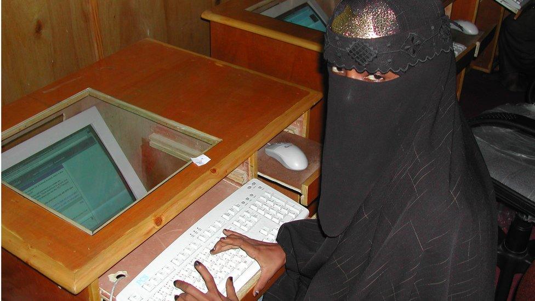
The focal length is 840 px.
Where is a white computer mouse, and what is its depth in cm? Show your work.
Pixel: (288, 155)
Opposite edges: (267, 146), (308, 165)
Apparent size = sqrt((308 - 267)^2 + (165 - 146)^2) = 45 px
Physical size ≈ 10.5 cm
Distance = focal length * physical size / apparent size = 840 * 10.5 / 45 = 196.0 cm
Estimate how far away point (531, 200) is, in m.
2.105
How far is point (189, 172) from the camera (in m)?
1.777
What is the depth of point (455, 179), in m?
1.555
